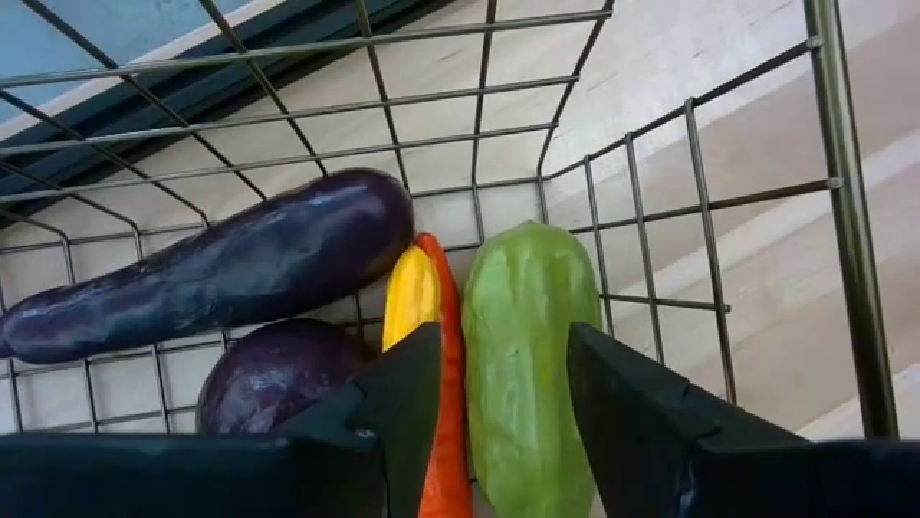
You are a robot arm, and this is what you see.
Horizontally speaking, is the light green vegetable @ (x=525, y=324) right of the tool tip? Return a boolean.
true
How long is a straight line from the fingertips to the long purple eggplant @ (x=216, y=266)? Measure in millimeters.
about 110 millimeters
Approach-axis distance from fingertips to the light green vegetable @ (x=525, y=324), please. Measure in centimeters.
about 4.2 centimeters
